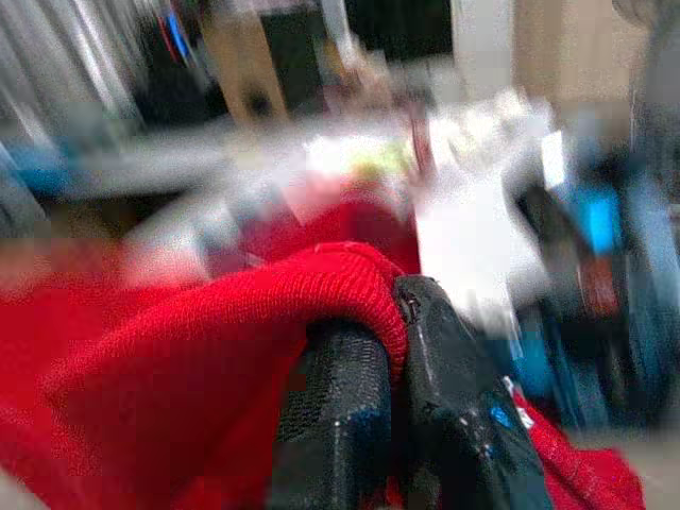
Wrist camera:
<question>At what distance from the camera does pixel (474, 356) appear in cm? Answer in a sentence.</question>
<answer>Seen from the camera, pixel (474, 356) lies at a depth of 6.7 centimeters.</answer>
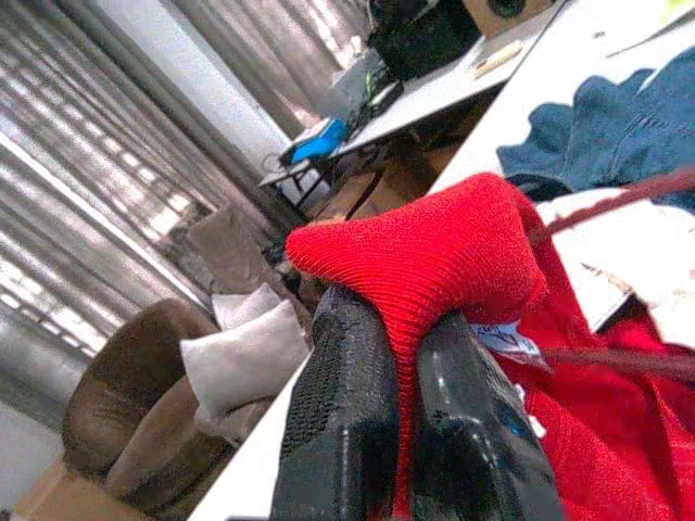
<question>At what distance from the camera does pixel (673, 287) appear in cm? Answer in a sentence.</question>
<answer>Seen from the camera, pixel (673, 287) lies at a depth of 26.8 centimeters.</answer>
